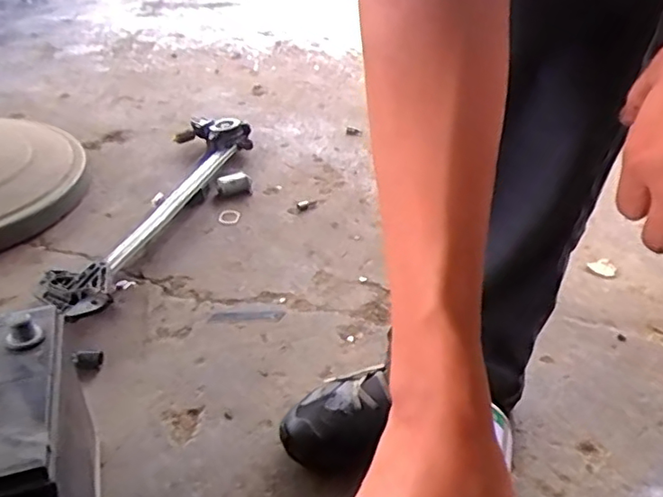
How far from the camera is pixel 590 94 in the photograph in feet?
1.216

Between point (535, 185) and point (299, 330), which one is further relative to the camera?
point (299, 330)

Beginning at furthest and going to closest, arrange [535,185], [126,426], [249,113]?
[249,113]
[126,426]
[535,185]

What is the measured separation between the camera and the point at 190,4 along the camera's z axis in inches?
85.29

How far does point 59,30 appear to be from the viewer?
5.916 ft

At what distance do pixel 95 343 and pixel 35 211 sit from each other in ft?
0.932

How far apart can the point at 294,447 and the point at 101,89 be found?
44.12 inches

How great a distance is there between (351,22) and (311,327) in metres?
1.557

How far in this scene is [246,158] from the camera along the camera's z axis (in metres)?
1.087

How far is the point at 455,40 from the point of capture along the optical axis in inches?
9.72

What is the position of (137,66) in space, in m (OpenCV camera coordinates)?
(-0.514, -0.483, 1.521)

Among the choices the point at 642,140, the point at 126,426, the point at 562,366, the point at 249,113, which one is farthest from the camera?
the point at 249,113

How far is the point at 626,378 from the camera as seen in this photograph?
0.675m

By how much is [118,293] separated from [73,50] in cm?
115.4

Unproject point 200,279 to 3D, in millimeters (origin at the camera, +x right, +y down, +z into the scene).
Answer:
(-184, 44, 805)

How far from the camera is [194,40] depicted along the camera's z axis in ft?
5.708

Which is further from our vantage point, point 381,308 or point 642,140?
point 381,308

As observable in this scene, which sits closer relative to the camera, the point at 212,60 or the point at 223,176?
the point at 223,176

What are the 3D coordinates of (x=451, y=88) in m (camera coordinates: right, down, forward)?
(0.053, -0.070, 0.251)

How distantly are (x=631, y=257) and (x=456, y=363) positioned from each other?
2.287ft

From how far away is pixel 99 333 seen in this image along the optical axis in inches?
27.94

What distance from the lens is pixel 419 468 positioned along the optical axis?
275 mm

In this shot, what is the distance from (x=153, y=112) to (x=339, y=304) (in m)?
0.764
